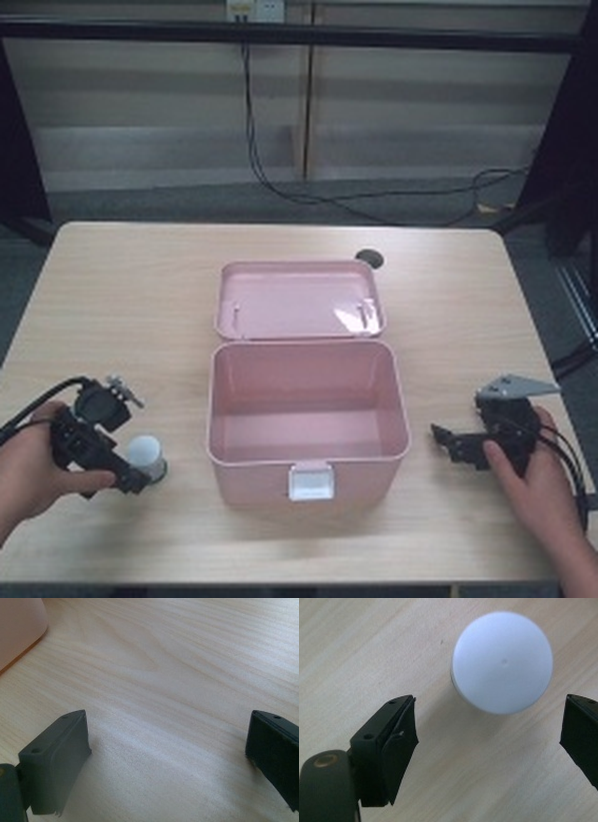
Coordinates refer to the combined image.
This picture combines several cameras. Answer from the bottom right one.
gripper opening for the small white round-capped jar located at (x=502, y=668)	0.039 m
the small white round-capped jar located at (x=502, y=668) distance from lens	0.087 m
